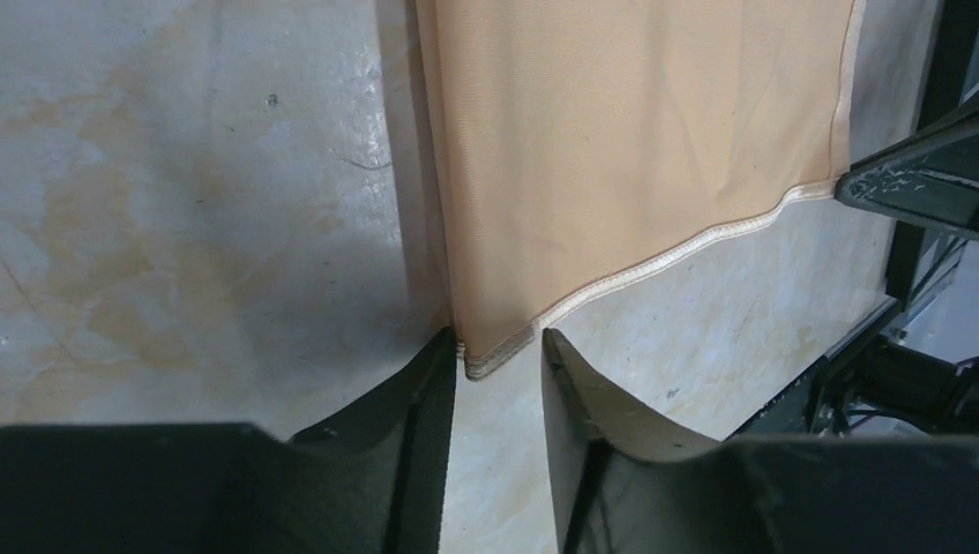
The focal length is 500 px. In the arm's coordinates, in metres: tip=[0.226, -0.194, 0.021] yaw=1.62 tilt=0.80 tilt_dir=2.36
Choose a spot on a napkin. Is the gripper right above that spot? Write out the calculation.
Napkin: at (625, 139)
Where the gripper would land: (486, 334)
Error right in the picture ≈ 0.060 m
Error up in the picture ≈ 0.054 m
Picture right, in the arm's axes = (cos(yaw), sin(yaw)) = (cos(1.62), sin(1.62)) = (-0.049, 0.999)
Picture up, in the arm's axes = (-sin(yaw), cos(yaw)) = (-0.999, -0.049)
Move = error right × picture right + error up × picture up = 0.060 × (-0.049, 0.999) + 0.054 × (-0.999, -0.049) = (-0.057, 0.057) m
New position = tip + move = (0.226, -0.194) + (-0.057, 0.057) = (0.169, -0.137) m
Distance to move = √((-0.057)² + 0.057²) = 0.081 m
Lined up (within 0.02 m)? 0.081 ≥ 0.02, so no
